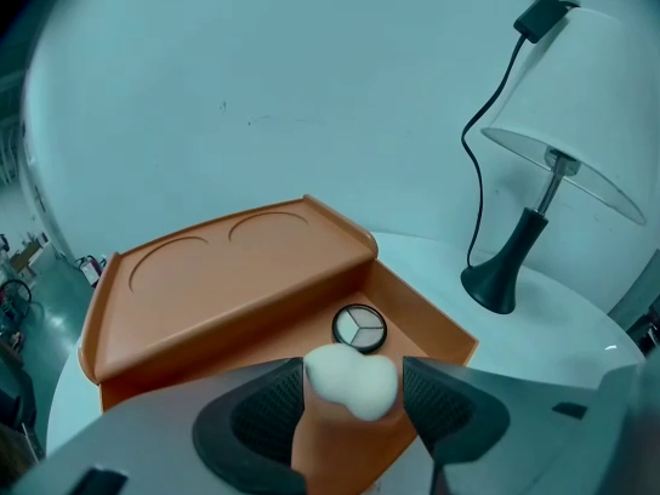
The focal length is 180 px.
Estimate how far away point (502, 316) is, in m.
0.216
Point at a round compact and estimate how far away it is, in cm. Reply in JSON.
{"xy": [360, 325], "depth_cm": 16.0}
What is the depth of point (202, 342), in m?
0.095
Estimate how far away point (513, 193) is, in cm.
26.6
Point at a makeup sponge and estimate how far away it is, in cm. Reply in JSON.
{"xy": [352, 381], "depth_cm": 8.7}
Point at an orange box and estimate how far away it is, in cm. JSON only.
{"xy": [444, 325], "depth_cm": 13.8}
